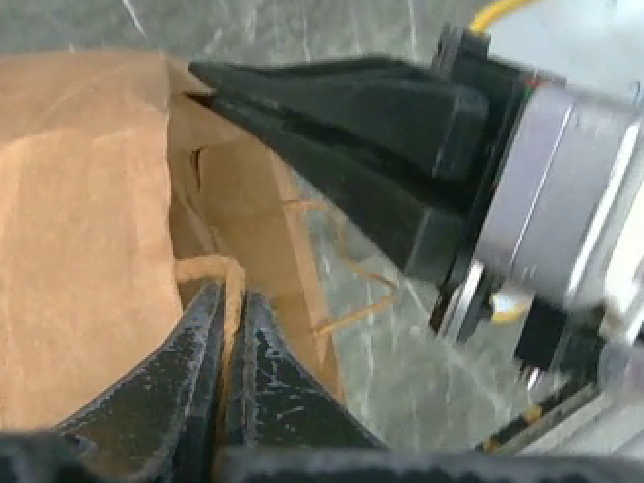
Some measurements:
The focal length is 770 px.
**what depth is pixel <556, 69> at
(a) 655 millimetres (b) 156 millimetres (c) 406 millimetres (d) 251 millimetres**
c

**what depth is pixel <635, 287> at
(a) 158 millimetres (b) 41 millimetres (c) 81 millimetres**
a

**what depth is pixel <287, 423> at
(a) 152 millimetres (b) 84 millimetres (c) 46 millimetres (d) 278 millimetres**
b

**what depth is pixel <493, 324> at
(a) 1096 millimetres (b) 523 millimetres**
b

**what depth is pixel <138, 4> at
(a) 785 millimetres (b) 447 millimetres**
b

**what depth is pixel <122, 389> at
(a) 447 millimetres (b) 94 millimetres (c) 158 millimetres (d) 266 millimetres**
b

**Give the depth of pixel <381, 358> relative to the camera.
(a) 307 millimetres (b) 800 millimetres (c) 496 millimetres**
c

